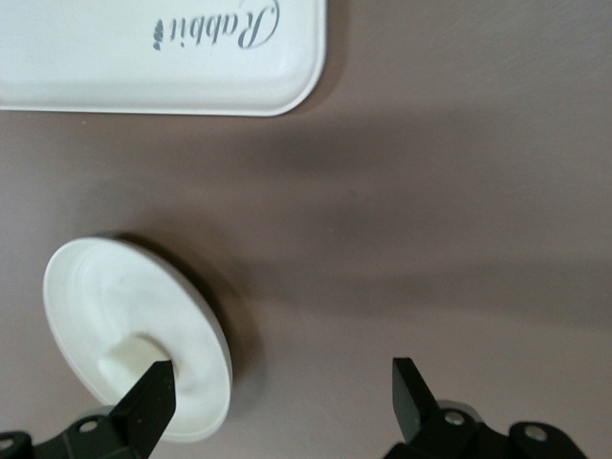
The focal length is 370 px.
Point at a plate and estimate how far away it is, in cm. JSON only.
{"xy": [97, 296], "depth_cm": 31.1}
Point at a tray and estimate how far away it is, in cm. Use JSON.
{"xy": [163, 57], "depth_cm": 21.9}
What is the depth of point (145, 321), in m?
0.30
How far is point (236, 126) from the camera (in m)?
0.22
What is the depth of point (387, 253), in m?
0.21
